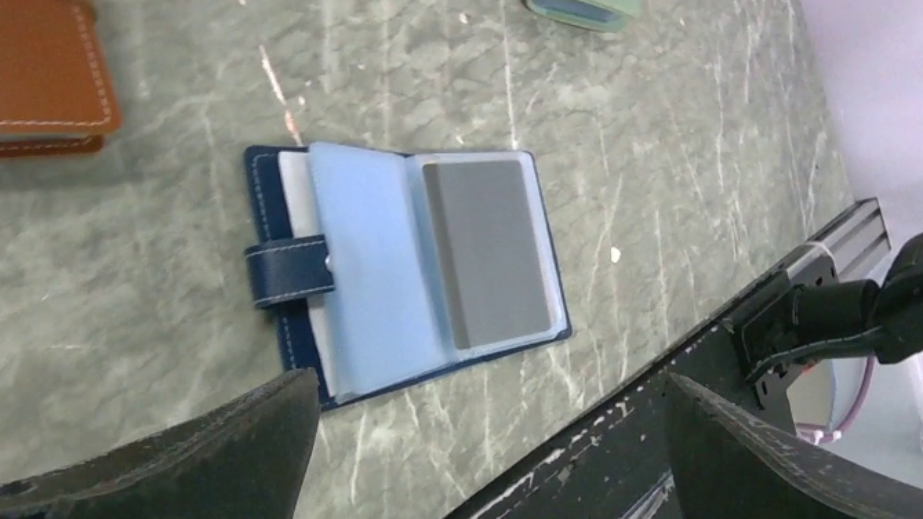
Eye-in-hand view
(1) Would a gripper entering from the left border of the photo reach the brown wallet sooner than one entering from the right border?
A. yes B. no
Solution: A. yes
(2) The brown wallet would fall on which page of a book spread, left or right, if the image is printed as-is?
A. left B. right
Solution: A. left
